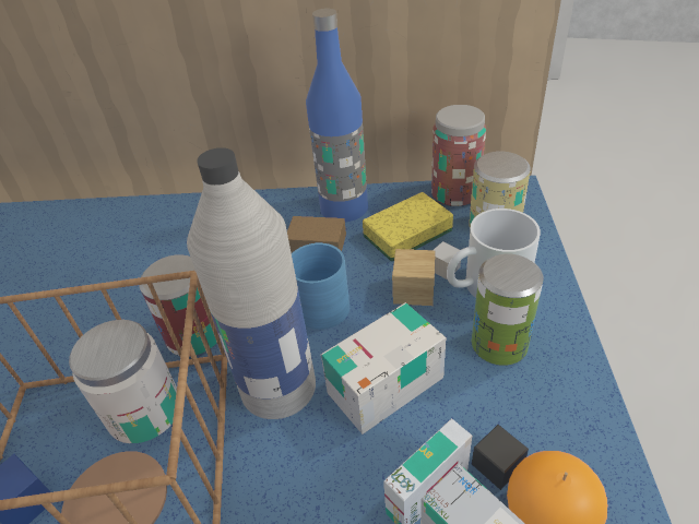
is the jar at (125, 380) closer than 30 cm to the camera
Answer in JSON. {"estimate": false}
Next: the cube at (498, 455) or the box at (316, 231), which is closer to the camera? Answer in JSON. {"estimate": "cube"}
By how much does the camera's distance to the surface at (614, 93) exceed its distance to the surface at (0, 444) in cm? Answer in JSON. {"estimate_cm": 184.4}
In the actual world, the cube at (498, 455) is how far from the jar at (125, 380) in cm? Answer in JSON. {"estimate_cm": 36.8}
